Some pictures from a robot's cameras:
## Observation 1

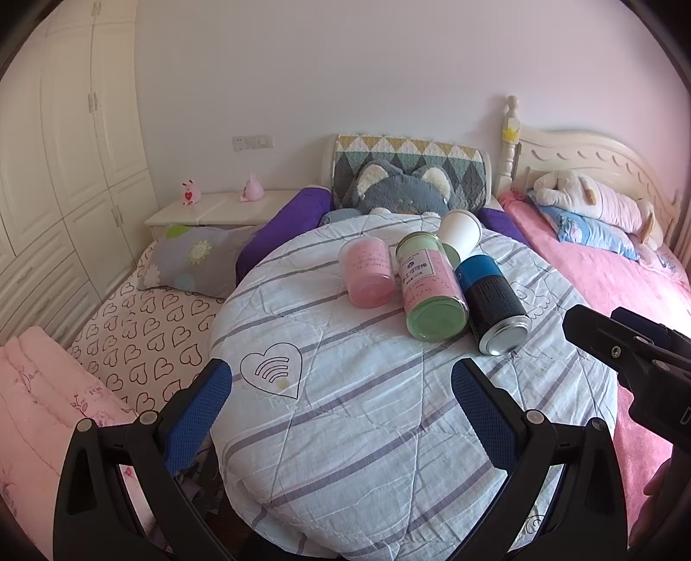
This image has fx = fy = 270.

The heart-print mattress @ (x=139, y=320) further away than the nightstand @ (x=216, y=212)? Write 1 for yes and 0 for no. 0
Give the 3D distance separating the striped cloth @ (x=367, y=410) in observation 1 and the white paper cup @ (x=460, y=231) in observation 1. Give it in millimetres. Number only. 290
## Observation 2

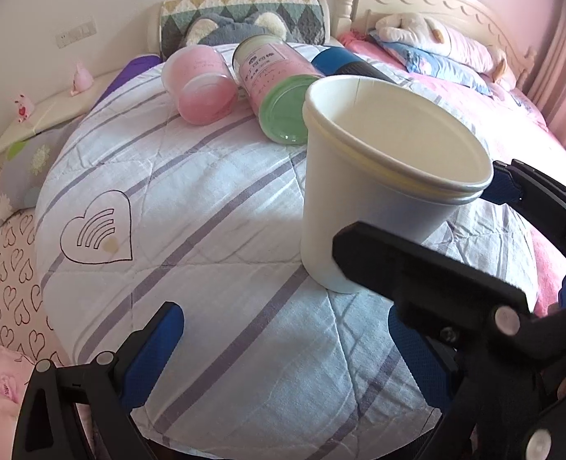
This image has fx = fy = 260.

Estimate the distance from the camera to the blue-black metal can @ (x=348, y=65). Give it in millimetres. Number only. 192
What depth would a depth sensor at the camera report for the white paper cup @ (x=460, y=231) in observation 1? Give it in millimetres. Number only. 366
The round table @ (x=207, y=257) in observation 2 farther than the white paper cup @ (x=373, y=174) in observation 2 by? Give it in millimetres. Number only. 81
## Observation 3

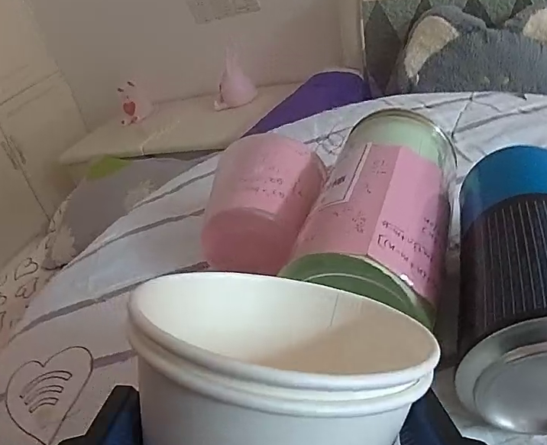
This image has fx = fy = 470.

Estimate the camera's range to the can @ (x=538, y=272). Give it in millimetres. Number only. 133
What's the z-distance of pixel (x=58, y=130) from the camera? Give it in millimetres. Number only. 1930
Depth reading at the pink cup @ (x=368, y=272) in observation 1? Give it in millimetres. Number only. 292
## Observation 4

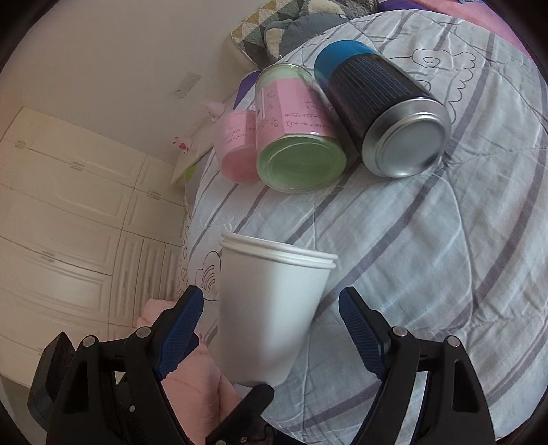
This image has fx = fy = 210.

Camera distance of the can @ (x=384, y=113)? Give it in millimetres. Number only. 78
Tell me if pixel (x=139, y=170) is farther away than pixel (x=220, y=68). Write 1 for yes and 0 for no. 1
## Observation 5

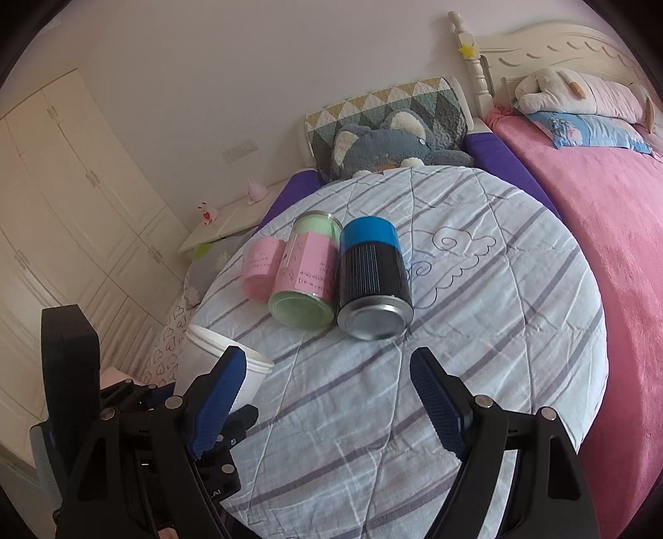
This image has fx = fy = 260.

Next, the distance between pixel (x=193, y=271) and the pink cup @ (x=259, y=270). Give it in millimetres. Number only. 1202
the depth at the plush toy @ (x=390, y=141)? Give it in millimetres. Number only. 785
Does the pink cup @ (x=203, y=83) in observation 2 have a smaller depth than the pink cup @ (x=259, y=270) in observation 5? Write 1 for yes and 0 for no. 1
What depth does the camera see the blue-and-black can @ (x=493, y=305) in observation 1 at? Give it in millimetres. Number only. 240
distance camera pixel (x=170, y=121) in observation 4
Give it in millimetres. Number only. 1365
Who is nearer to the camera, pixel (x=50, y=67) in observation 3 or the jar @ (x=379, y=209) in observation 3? jar @ (x=379, y=209) in observation 3
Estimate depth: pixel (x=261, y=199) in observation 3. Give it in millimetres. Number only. 240
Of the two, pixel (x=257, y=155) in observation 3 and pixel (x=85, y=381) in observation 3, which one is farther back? pixel (x=257, y=155) in observation 3
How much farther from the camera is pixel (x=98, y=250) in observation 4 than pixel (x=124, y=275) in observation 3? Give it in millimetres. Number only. 989
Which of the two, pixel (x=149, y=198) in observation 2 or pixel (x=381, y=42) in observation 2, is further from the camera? pixel (x=381, y=42) in observation 2
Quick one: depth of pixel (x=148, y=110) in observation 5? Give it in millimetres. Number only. 1103
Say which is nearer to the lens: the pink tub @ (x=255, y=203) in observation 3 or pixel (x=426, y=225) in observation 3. pixel (x=426, y=225) in observation 3
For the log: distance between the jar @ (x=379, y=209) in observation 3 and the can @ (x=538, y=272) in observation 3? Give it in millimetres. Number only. 67
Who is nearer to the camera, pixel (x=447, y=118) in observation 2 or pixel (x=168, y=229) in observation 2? pixel (x=447, y=118) in observation 2
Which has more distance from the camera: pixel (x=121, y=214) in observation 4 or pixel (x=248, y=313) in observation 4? pixel (x=121, y=214) in observation 4
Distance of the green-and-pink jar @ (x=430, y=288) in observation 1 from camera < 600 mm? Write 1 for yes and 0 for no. 1
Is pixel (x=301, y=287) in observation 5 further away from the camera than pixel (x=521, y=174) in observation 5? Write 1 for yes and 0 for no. 0
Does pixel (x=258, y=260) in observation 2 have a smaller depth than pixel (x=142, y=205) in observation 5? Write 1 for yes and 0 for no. 1
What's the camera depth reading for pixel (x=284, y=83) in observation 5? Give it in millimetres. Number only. 954
